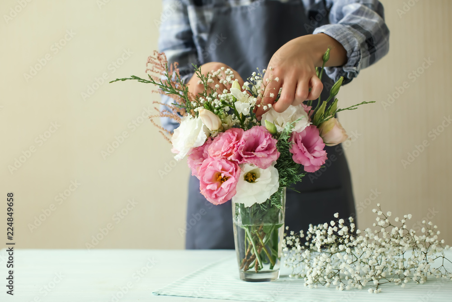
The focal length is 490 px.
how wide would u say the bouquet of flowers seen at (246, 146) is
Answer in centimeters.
Roughly 36.5 cm.
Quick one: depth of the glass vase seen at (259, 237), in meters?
Looks like 0.801 m.
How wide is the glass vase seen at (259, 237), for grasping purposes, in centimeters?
roughly 7.9 cm
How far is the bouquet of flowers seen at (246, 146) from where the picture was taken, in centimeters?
Roughly 73.8 cm.
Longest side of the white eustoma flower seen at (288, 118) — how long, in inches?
It's about 2.8 in long.
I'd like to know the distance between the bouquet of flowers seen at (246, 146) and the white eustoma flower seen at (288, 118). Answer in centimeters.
8.1 cm or so.
